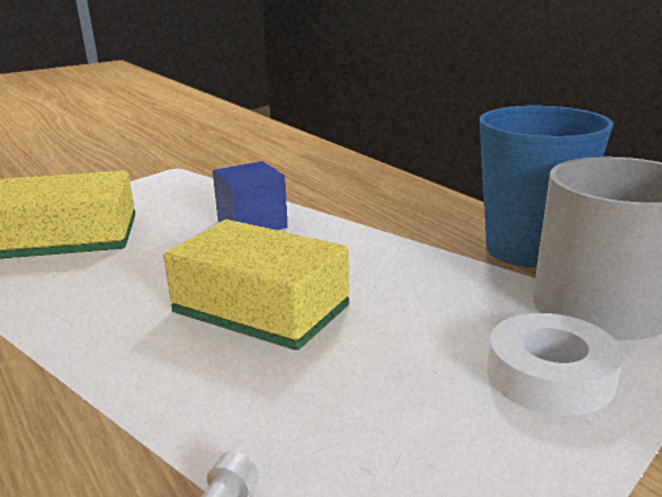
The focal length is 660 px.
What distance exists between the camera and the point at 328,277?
372mm

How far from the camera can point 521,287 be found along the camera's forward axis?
0.420 meters

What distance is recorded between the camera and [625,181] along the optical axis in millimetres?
401

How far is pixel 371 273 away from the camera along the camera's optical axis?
0.444 m

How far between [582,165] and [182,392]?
266 mm

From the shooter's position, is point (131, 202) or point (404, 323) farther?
point (131, 202)

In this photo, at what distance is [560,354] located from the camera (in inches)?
13.53

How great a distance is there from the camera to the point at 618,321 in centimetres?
35.8

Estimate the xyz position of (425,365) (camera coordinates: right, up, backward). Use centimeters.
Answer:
(5.0, -6.2, -34.5)

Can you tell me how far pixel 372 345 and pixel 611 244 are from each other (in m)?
0.136

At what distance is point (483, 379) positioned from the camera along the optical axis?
332 millimetres

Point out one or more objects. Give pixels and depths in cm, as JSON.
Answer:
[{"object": "cube", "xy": [251, 196], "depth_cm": 49.4}, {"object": "sponge", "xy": [258, 282], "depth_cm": 35.3}]

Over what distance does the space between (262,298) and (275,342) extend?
28 millimetres

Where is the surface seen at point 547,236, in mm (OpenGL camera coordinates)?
(123, 6, -376)

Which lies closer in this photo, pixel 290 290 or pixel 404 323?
pixel 290 290

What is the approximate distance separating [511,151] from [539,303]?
0.315 feet

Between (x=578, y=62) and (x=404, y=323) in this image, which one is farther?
(x=578, y=62)

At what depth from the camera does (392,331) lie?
1.235 ft
